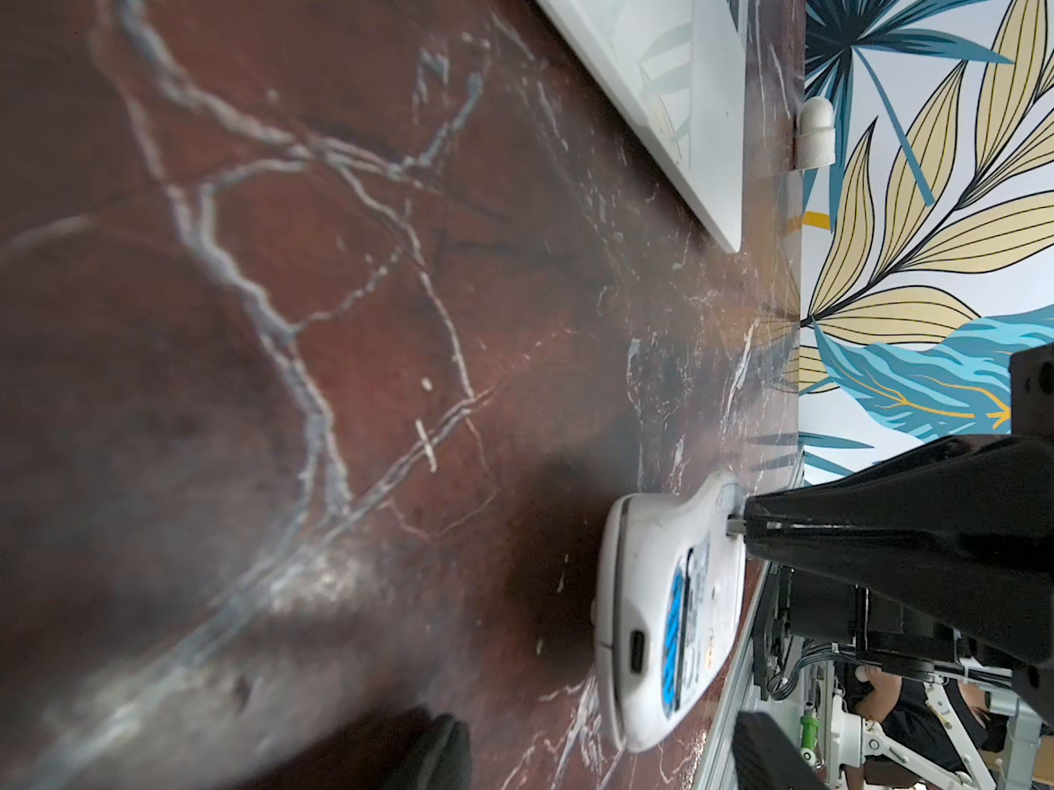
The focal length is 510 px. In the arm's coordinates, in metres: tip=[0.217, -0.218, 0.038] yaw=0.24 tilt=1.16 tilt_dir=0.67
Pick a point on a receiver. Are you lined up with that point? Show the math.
Receiver: pixel (650, 561)
Spot straight below the gripper: (480, 696)
Error right in the picture ≈ 0.022 m
Error up in the picture ≈ 0.024 m
Picture right, in the arm's axes = (cos(yaw), sin(yaw)) = (cos(0.24), sin(0.24)) = (0.971, 0.238)
Picture up, in the arm's axes = (-sin(yaw), cos(yaw)) = (-0.238, 0.971)
Move = error right × picture right + error up × picture up = 0.022 × (0.971, 0.238) + 0.024 × (-0.238, 0.971) = (0.016, 0.029) m
Target = tip + move = (0.217, -0.218) + (0.016, 0.029) = (0.233, -0.189) m
Distance to move = √(0.016² + 0.029²) = 0.033 m
Lined up (within 0.02 m)? 0.033 ≥ 0.02, so no
